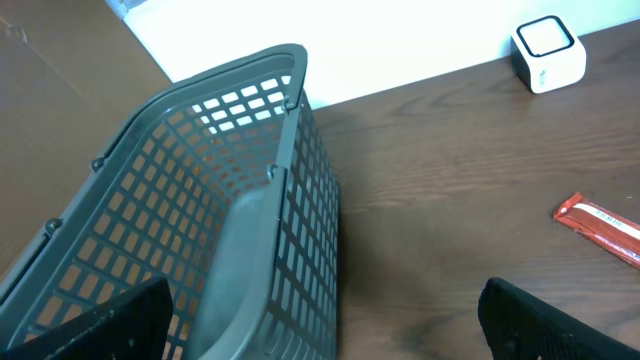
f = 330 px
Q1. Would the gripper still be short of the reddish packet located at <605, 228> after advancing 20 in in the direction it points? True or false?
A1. False.

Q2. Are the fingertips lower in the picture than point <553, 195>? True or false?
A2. True.

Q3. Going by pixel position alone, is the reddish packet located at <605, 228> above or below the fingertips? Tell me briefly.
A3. In the image, the reddish packet located at <605, 228> is above the fingertips.

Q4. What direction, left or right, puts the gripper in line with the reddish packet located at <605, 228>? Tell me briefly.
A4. Confirmed: right.

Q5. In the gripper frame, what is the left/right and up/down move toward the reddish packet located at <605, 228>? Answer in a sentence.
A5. Move 13.4 in to the right and 5.9 in down.

